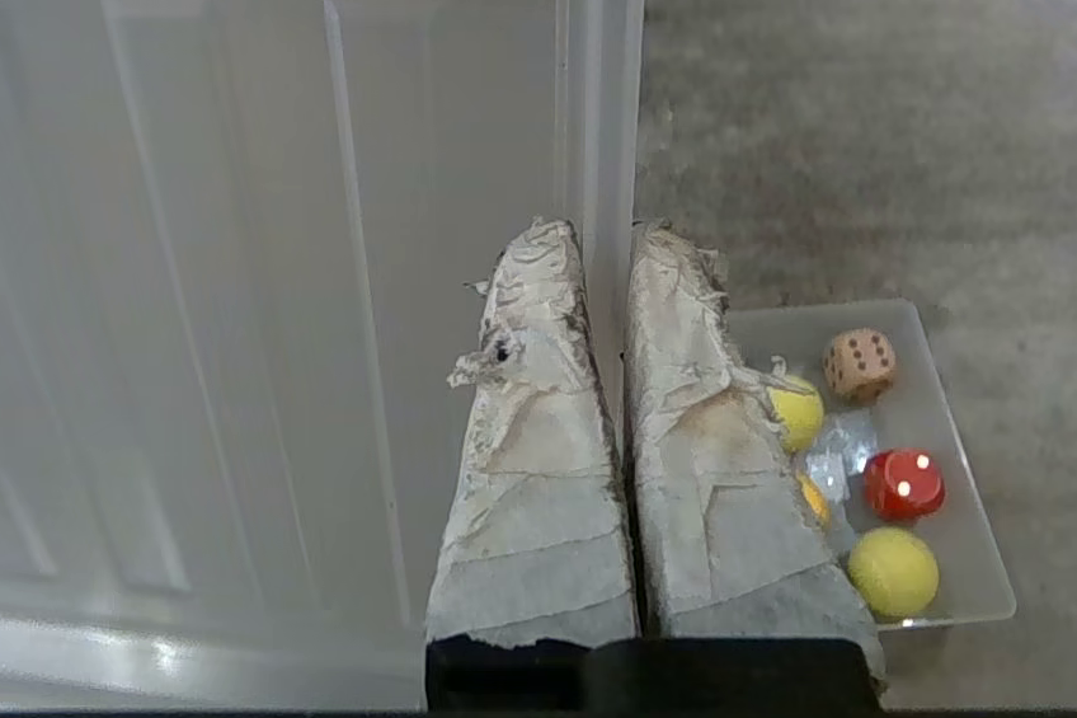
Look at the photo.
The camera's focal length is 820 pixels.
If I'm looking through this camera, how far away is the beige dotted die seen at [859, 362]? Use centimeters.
Around 70.9 cm.
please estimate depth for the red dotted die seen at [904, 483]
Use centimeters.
Around 65.8 cm.
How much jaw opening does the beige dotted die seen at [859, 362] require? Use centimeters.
I'd estimate 6.0 cm.
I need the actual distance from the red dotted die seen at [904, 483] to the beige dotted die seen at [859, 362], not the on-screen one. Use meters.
About 0.108 m apart.
